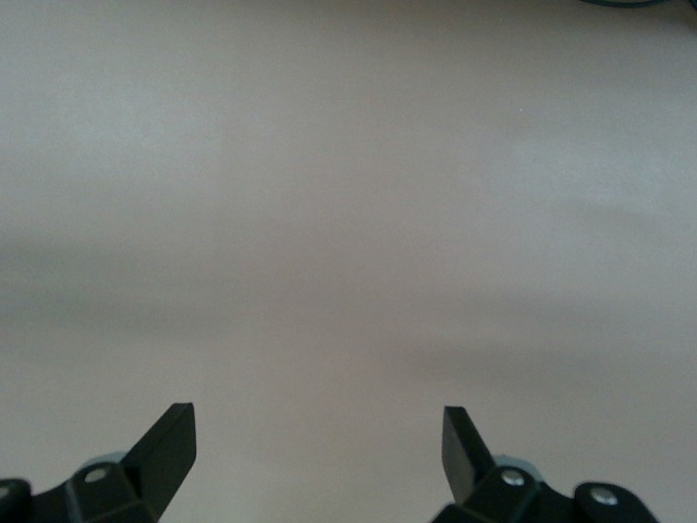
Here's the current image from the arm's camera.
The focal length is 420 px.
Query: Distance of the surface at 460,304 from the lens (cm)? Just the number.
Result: 55.0
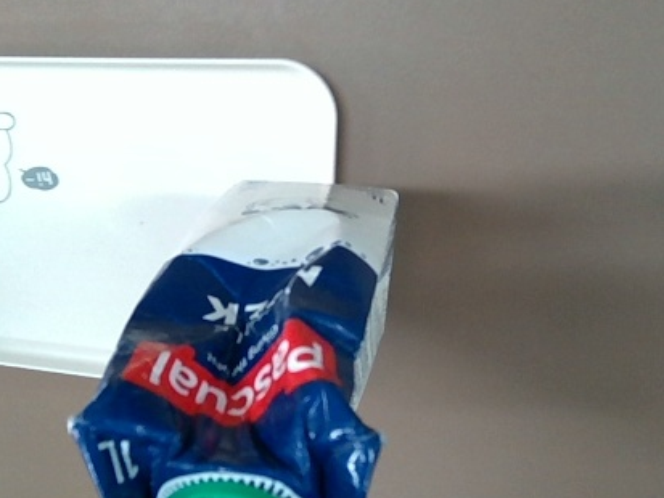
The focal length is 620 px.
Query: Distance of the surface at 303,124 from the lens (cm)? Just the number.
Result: 37.8
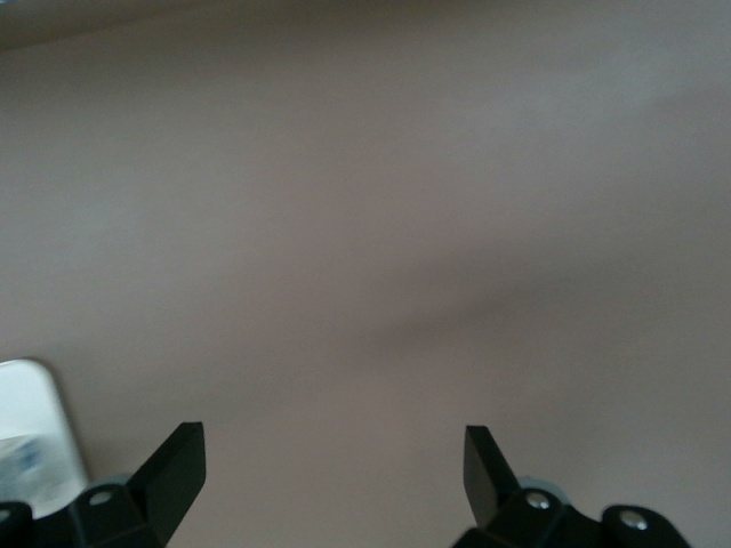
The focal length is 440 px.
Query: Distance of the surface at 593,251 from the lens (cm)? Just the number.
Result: 60.8
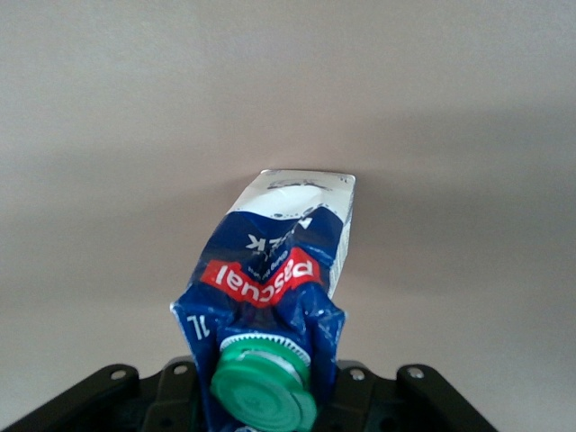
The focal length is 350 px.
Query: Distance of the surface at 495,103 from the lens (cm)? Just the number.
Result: 25.1
